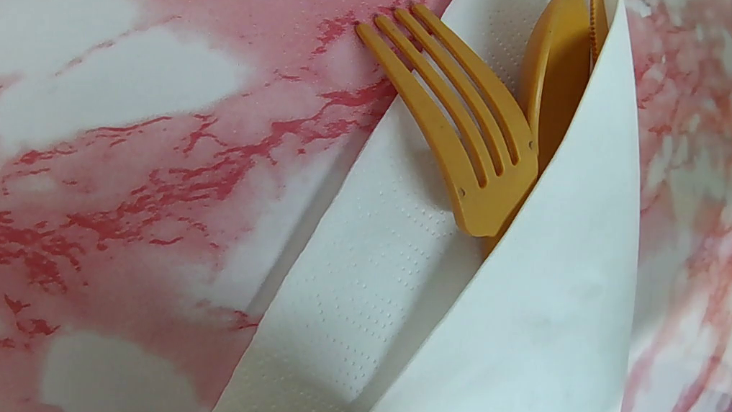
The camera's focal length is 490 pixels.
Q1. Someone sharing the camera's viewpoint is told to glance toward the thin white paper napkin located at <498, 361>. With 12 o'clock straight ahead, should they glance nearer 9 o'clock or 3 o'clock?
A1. 3 o'clock

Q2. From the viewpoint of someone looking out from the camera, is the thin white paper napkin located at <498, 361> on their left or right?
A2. right

